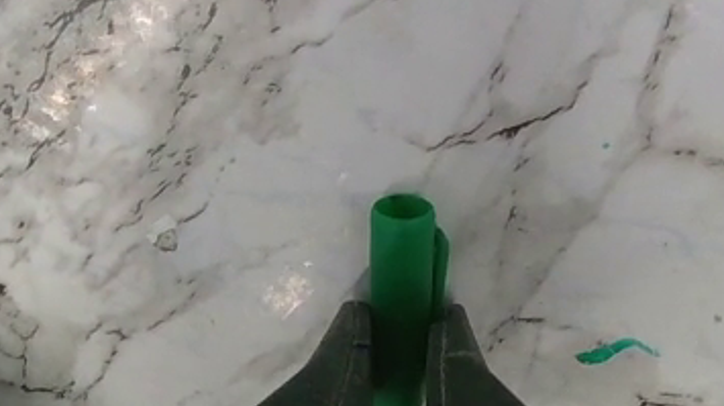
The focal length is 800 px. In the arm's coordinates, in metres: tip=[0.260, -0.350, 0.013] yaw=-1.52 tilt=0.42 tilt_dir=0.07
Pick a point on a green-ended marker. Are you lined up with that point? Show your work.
Green-ended marker: pixel (406, 241)
Spot straight below the gripper: (408, 312)
Error right in the picture ≈ 0.001 m
Error up in the picture ≈ 0.018 m
Picture right, in the arm's axes = (cos(yaw), sin(yaw)) = (cos(-1.52), sin(-1.52)) = (0.051, -0.999)
Picture up, in the arm's axes = (-sin(yaw), cos(yaw)) = (0.999, 0.051)
Move = error right · picture right + error up · picture up = 0.001 · (0.051, -0.999) + 0.018 · (0.999, 0.051) = (0.018, 0.000) m
Target = tip + move = (0.260, -0.350) + (0.018, 0.000) = (0.278, -0.350) m
Distance to move = √(0.018² + 0.000²) = 0.018 m
Lined up (within 0.02 m)? 0.018 < 0.02, so yes
